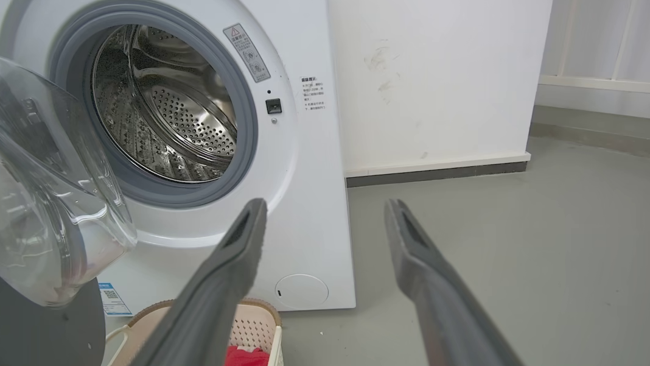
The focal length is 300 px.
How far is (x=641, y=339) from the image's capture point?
0.55 metres

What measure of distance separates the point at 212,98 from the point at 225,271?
0.85m

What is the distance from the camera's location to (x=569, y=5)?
128.2 centimetres

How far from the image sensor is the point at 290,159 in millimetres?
504

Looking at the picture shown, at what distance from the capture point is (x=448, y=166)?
1114mm

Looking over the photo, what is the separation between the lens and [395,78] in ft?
3.28

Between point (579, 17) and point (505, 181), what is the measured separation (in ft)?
2.82

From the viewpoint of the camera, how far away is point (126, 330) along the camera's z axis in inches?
20.41

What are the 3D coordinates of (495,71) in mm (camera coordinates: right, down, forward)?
(549, -360, 983)

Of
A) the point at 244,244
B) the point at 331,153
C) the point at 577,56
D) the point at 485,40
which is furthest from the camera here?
the point at 577,56

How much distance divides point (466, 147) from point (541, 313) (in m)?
0.62

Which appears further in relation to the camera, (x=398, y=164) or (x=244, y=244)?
(x=398, y=164)

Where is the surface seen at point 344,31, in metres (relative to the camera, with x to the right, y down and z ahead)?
(0.060, -0.468, 0.944)

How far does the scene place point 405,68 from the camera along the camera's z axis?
985 mm

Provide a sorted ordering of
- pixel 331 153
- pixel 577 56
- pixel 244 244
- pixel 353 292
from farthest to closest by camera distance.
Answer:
pixel 577 56 > pixel 353 292 > pixel 331 153 > pixel 244 244

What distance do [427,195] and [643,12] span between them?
1.20 meters

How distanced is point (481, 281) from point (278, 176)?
555 mm

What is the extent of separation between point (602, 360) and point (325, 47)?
2.382 ft

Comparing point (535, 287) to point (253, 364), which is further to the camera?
point (535, 287)

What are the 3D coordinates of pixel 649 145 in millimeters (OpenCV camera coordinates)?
(1265, -148, 1139)

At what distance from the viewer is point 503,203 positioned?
3.204 feet

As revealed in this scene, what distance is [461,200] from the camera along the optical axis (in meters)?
1.02
